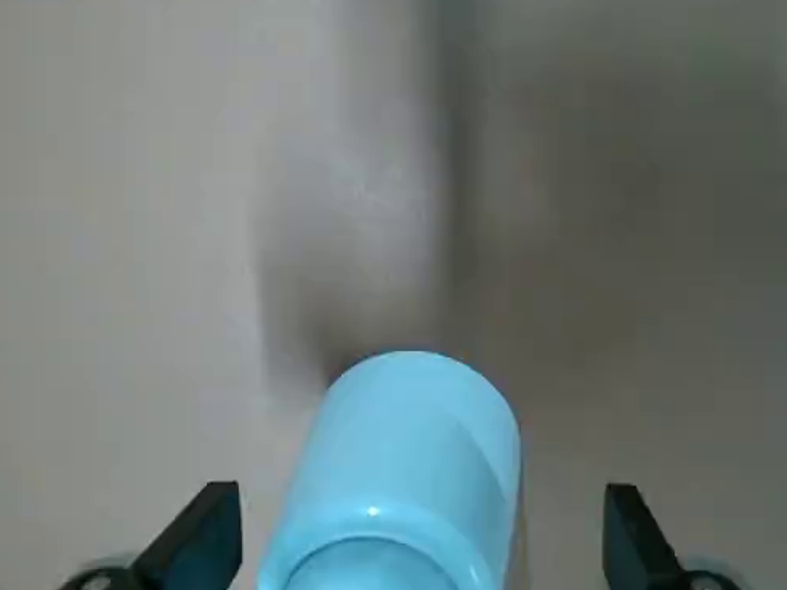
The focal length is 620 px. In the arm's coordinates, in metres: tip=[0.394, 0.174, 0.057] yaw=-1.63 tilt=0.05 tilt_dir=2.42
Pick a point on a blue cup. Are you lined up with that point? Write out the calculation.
Blue cup: at (393, 520)
Spot straight below the gripper: (426, 497)
Error right in the image ≈ -0.005 m
Error up in the image ≈ 0.009 m, ignoring height (the point only appears below the landing spot because of the viewpoint)
Image right, in the arm's axes = (cos(yaw), sin(yaw)) = (cos(-1.63), sin(-1.63)) = (-0.059, -0.998)
Image up, in the arm's axes = (-sin(yaw), cos(yaw)) = (0.998, -0.059)
Move = error right × image right + error up × image up = -0.005 × (-0.059, -0.998) + 0.009 × (0.998, -0.059) = (0.009, 0.004) m
New position = tip + move = (0.394, 0.174) + (0.009, 0.004) = (0.403, 0.178) m
Length of the move = √(0.009² + 0.004²) = 0.010 m
Lined up (within 0.02 m)? 0.010 < 0.02, so yes
